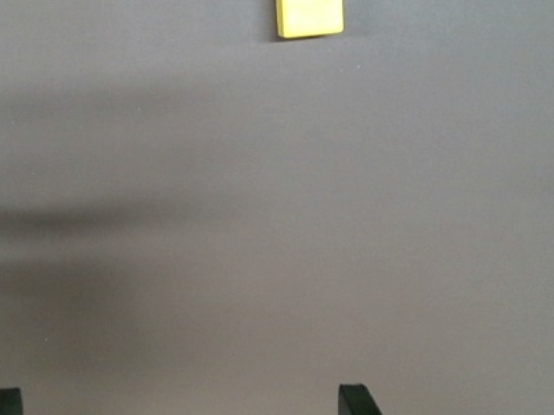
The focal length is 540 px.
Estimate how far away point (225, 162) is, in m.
0.53
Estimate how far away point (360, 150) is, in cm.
52.2
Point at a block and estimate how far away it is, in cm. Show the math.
Pixel: (310, 3)
Endpoints: (274, 6), (342, 2)
Apparent span = √((342 - 274)² + (6 - 2)²) = 68 px
Actual span ≈ 5.6 cm
Depth = focal length × actual span / apparent span = 540 × 5.6 / 68 = 44.5 cm
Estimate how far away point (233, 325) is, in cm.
58.3
